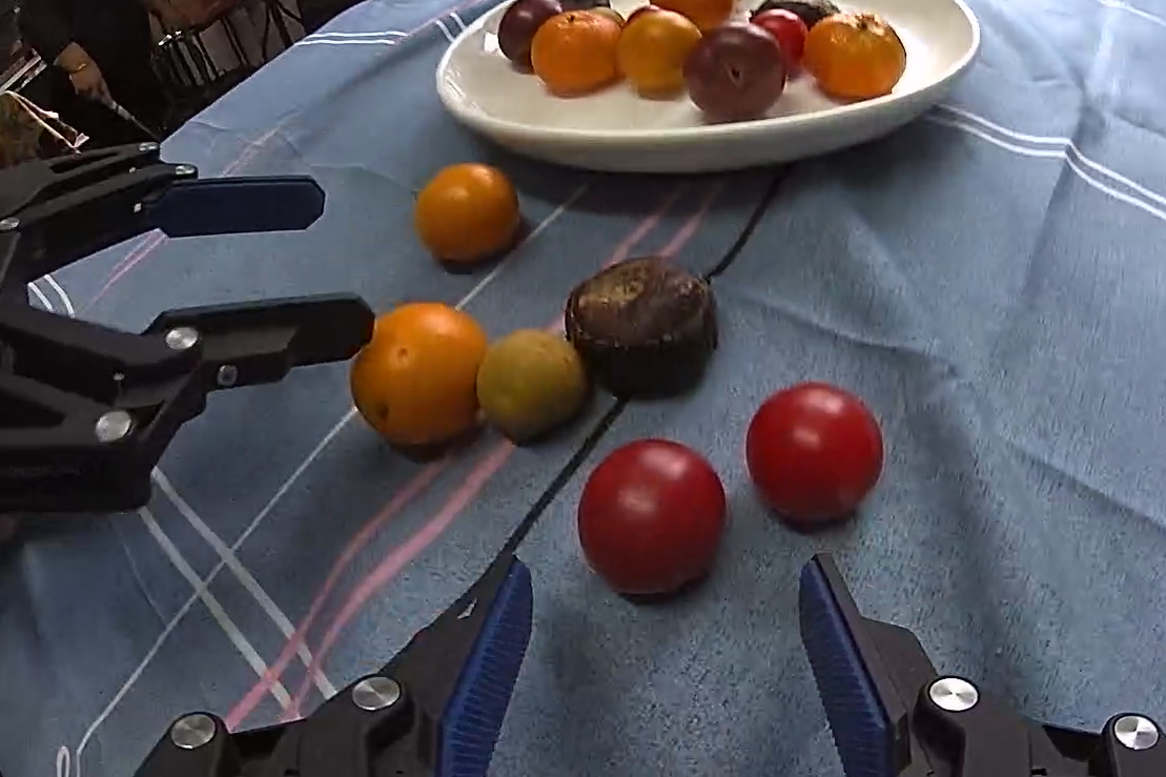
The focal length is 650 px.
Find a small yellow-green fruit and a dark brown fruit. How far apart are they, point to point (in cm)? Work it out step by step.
Small yellow-green fruit: at (532, 382), depth ≈ 15.7 cm
Dark brown fruit: at (641, 321), depth ≈ 16.1 cm
Difference in the image plane ≈ 3.1 cm
Depth difference = 16.1 - 15.7 = 0.4 cm
Straight-line distance = sqrt(difference in the image plane^2 + depth difference^2) = sqrt(3.1^2 + 0.4^2) = 3.1 cm
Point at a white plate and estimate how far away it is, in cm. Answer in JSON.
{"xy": [916, 101], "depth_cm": 19.6}
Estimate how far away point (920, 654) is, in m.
0.09
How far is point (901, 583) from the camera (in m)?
0.13
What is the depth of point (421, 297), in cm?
21.2
